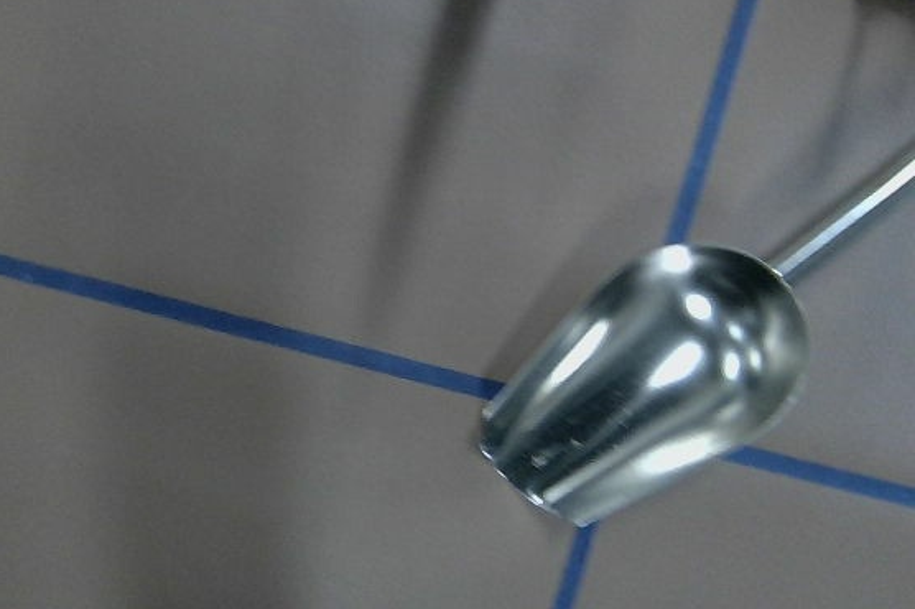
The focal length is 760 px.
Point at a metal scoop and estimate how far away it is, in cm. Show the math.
Position in the image: (682, 361)
Opposite edges: (670, 245), (767, 430)
Apparent size = sqrt((767 - 670)^2 + (430 - 245)^2) = 209 px
Actual size: about 9.8 cm
Distance = focal length * actual size / apparent size = 760 * 9.8 / 209 = 35.6 cm
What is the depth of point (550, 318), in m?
0.364
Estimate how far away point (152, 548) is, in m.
0.363
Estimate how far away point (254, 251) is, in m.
0.357
